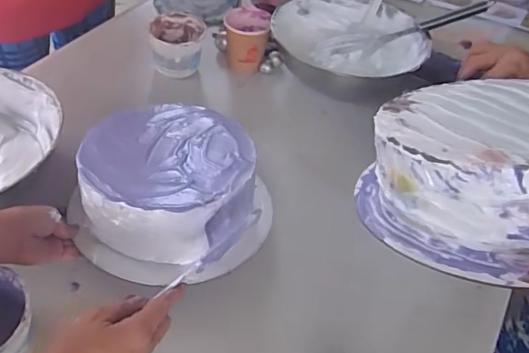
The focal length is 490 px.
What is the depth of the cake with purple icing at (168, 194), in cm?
55.9
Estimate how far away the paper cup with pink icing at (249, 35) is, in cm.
83.3
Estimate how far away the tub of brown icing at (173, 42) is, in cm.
83.3
